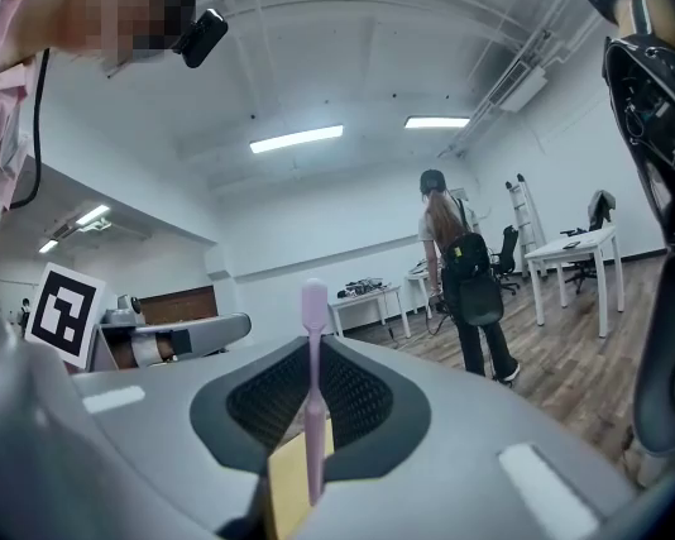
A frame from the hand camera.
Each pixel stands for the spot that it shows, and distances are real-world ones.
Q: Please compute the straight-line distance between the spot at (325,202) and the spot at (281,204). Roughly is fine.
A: ~3 feet
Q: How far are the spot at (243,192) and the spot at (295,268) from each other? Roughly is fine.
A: ~6 feet
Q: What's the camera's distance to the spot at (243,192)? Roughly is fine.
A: ~11 feet
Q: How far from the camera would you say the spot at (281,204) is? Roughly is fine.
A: ~11 feet
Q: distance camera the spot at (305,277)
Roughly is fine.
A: ~11 feet
